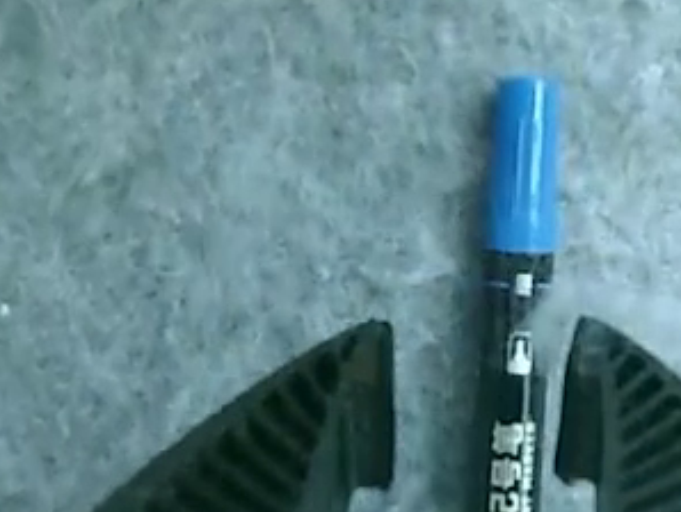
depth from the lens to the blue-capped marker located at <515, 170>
14.5 cm.
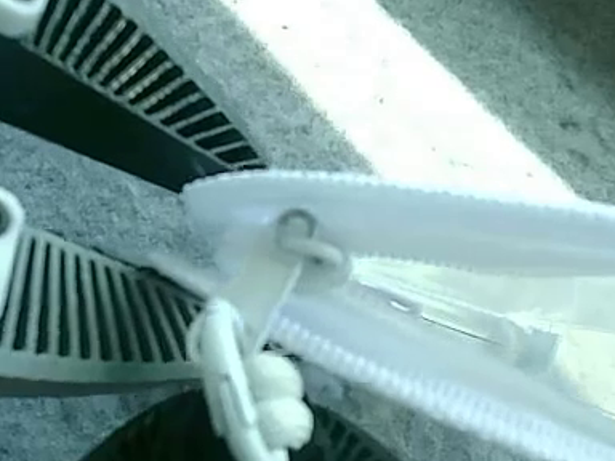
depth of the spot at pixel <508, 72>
40.9 cm.
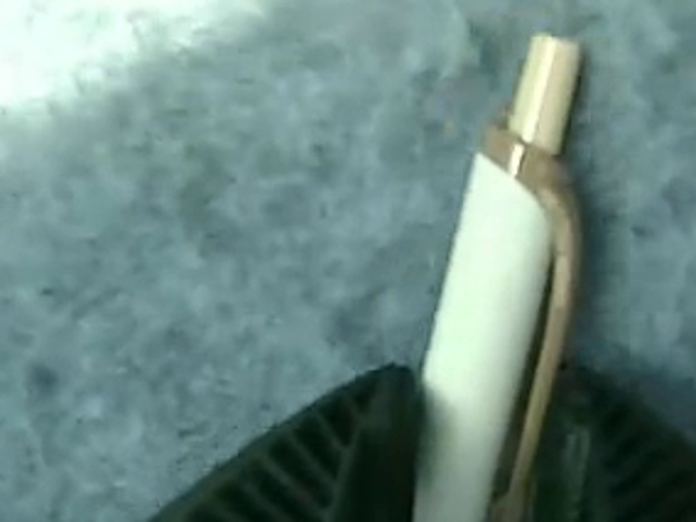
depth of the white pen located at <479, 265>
11.3 cm.
